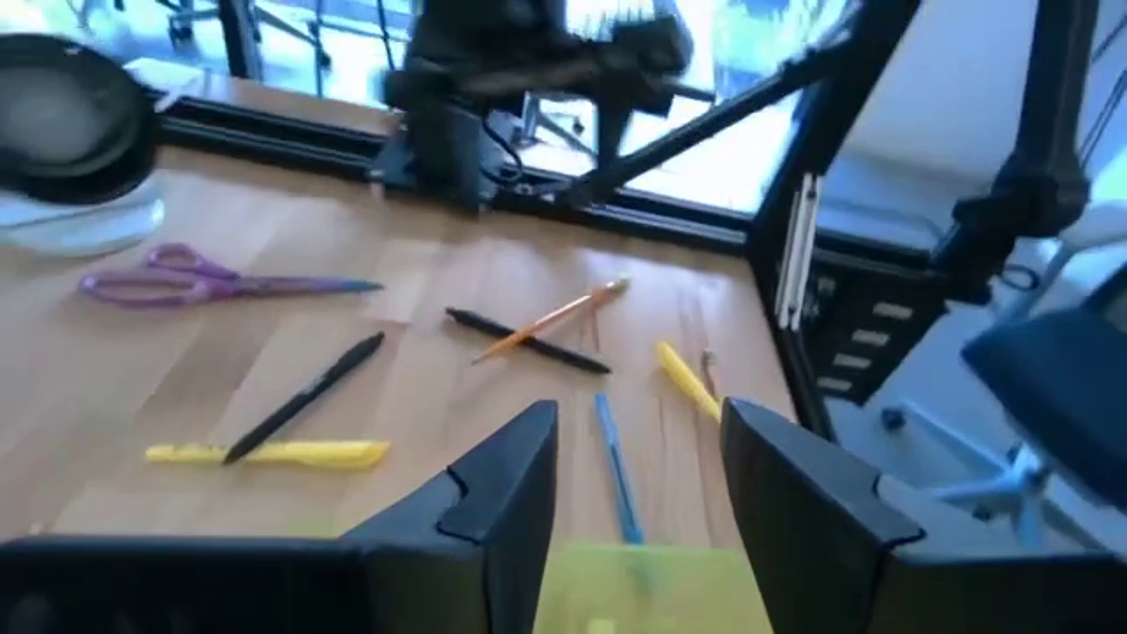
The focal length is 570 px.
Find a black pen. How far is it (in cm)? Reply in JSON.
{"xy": [361, 351], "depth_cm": 43.0}
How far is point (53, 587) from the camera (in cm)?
3.7
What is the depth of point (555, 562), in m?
0.346
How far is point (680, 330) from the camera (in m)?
0.536
